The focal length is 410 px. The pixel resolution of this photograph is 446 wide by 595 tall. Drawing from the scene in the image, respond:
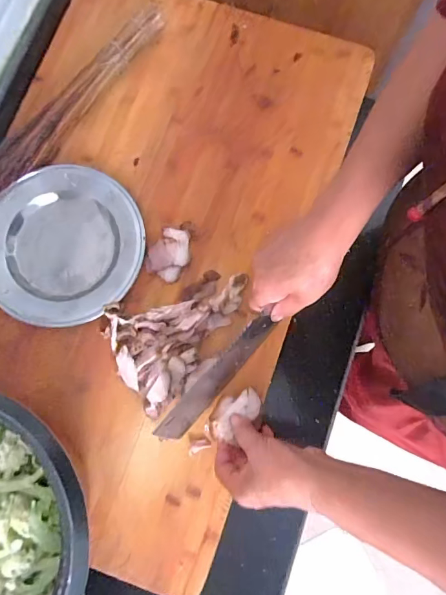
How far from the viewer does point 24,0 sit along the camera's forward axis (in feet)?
1.835

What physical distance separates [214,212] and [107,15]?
1.207 feet

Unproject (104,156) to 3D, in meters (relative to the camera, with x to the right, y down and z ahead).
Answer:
(-0.165, -0.196, 0.566)

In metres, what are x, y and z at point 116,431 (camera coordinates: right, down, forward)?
(-0.131, 0.164, 0.503)

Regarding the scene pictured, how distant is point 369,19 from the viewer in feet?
2.196

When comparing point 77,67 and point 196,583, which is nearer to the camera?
point 196,583

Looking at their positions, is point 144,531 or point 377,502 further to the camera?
point 144,531

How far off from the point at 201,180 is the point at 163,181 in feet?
0.172

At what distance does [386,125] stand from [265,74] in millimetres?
318

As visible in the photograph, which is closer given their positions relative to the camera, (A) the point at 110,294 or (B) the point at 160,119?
(A) the point at 110,294

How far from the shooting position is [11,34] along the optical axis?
557mm

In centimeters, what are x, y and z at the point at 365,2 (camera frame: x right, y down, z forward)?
(22.6, -46.7, 64.9)

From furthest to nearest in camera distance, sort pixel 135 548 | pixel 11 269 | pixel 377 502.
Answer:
pixel 11 269 → pixel 135 548 → pixel 377 502

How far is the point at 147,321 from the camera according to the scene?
0.493 metres

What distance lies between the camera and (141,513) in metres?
0.480

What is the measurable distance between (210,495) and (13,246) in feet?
1.325

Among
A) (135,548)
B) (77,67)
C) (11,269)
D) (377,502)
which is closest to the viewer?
(377,502)

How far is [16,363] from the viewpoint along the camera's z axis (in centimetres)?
52.2

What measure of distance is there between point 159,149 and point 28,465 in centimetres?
41.9

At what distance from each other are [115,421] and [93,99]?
17.04 inches

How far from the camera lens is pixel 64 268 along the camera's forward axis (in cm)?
53.6

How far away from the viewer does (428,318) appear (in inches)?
12.37

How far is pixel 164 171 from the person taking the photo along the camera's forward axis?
0.554m
